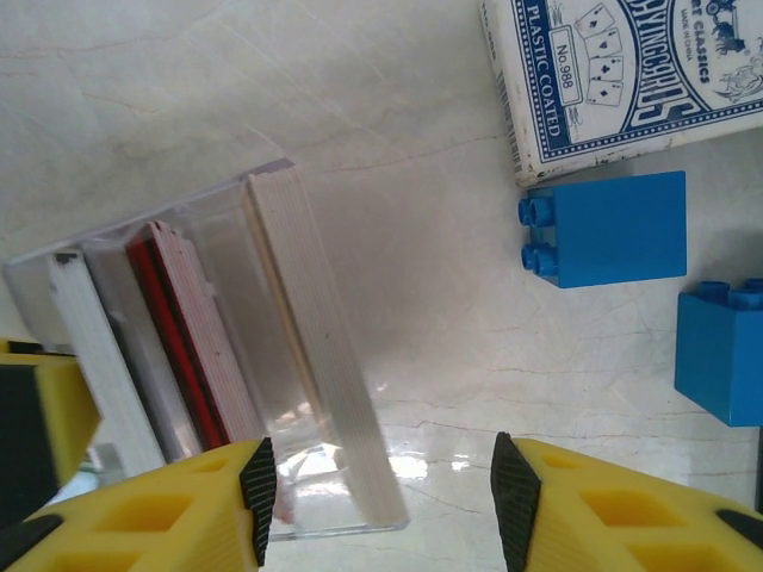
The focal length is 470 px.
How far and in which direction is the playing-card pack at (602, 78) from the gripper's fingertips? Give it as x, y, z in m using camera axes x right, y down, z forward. (0.069, -0.101, 0.052)
